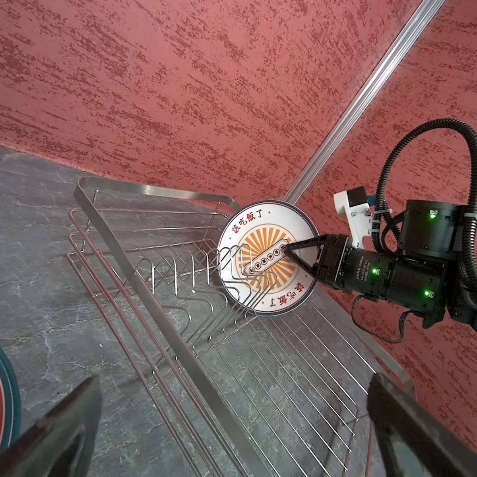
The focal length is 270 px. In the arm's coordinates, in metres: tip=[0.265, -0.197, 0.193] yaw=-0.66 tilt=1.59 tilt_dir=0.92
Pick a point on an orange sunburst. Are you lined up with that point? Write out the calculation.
Orange sunburst: pixel (262, 245)
Where the gripper would land if lowered straight down: below the picture
Error right in the picture ≈ 0.112 m
Error up in the picture ≈ 0.346 m
Picture right, in the arm's axes = (cos(yaw), sin(yaw)) = (cos(-0.66), sin(-0.66)) = (0.790, -0.613)
Picture up, in the arm's axes = (-sin(yaw), cos(yaw)) = (0.613, 0.790)
Move = error right * picture right + error up * picture up = 0.112 * (0.790, -0.613) + 0.346 * (0.613, 0.790) = (0.301, 0.205) m
Goal = tip + move = (0.265, -0.197) + (0.301, 0.205) = (0.566, 0.008) m
Length of the move = sqrt(0.301^2 + 0.205^2) = 0.364 m
Lined up (within 0.02 m)? 0.364 >= 0.02, so no
